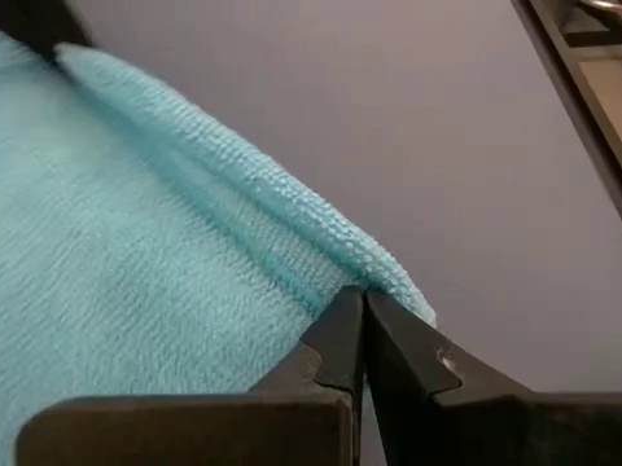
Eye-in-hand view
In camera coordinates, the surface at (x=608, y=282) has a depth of 14 cm.
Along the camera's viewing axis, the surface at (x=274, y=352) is 11 cm out.
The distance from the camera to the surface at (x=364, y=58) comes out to 17 cm.
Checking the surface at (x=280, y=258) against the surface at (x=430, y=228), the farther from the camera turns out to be the surface at (x=430, y=228).
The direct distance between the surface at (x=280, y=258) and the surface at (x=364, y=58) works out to 10 cm.
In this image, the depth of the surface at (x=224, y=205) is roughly 12 cm.
